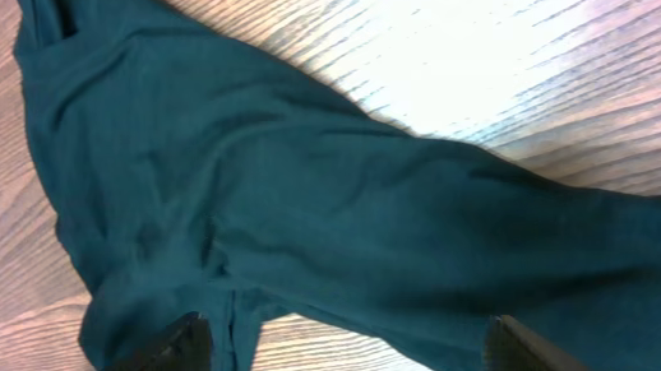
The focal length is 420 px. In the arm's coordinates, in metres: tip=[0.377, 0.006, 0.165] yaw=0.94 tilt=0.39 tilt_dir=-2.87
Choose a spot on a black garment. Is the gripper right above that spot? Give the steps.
Black garment: at (254, 207)
Spot straight below the gripper: (431, 194)
Offset right in the image ≈ -0.118 m
Offset up in the image ≈ -0.017 m
Image right, in the arm's axes = (cos(yaw), sin(yaw)) = (cos(0.94), sin(0.94)) = (0.590, 0.808)
Image up, in the arm's axes = (-sin(yaw), cos(yaw)) = (-0.808, 0.590)
Move = offset right × image right + offset up × image up = -0.118 × (0.590, 0.808) + (-0.017) × (-0.808, 0.590) = (-0.056, -0.105) m
New position = tip + move = (0.377, 0.006) + (-0.056, -0.105) = (0.321, -0.099) m
Distance to move = √((-0.056)² + (-0.105)²) = 0.119 m
Lined up (within 0.02 m)? 0.119 ≥ 0.02, so no
